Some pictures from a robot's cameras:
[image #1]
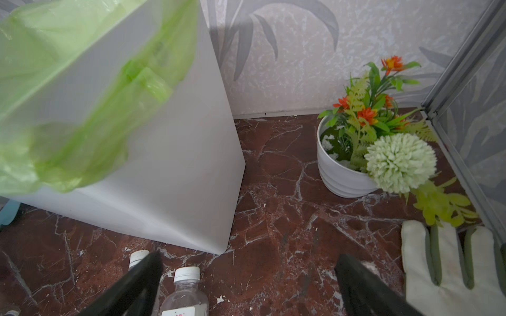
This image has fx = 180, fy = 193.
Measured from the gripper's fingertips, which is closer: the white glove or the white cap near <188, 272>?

the white cap

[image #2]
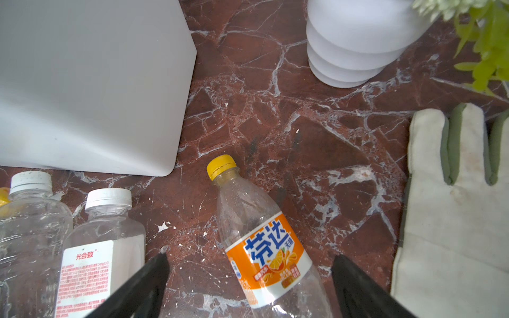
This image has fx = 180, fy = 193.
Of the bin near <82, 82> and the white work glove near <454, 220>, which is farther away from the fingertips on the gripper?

the white work glove

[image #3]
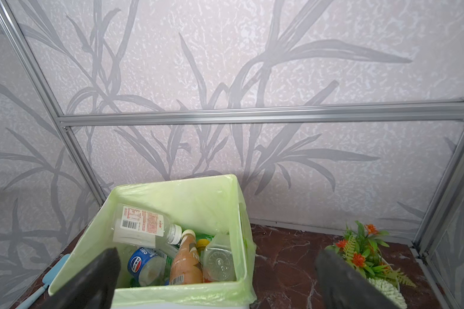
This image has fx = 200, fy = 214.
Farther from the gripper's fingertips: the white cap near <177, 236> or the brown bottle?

the white cap

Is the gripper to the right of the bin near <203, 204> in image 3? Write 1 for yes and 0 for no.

1

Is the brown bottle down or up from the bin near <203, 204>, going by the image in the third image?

down

